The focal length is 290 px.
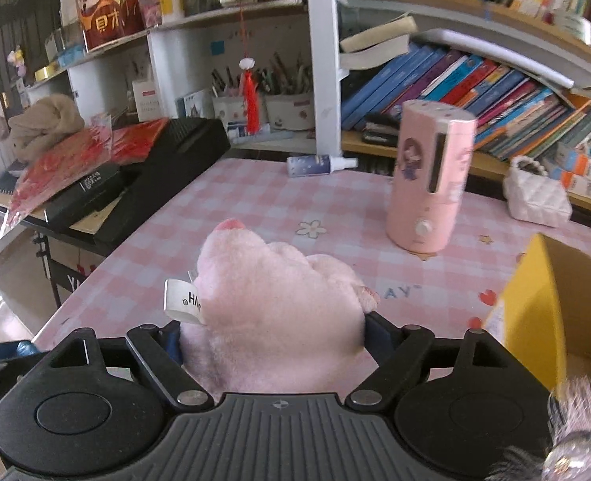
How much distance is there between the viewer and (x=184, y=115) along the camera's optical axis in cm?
67.0

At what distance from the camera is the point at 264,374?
0.093m

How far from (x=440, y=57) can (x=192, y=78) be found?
0.618 metres

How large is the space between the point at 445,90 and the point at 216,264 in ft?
1.736

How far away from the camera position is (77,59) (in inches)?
23.55

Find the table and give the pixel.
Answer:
(250,185)

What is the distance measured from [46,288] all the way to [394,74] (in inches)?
76.05

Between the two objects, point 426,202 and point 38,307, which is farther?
point 38,307

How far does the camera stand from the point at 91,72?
68.7 centimetres

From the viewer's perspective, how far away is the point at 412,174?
286 millimetres

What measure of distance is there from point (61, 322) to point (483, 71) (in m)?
0.743

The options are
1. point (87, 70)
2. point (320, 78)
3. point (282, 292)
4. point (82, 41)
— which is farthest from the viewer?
point (87, 70)

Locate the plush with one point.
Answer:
(274, 307)

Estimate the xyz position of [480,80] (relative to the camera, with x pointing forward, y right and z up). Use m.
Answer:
(0.398, 0.339, 0.286)

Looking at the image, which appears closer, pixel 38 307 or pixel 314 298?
pixel 314 298

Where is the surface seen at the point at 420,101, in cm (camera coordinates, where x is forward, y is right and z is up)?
(27.9, 13.9, 15.1)

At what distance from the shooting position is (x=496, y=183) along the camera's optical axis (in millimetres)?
453

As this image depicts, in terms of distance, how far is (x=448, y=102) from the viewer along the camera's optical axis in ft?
1.466

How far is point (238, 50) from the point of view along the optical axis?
69.8 centimetres
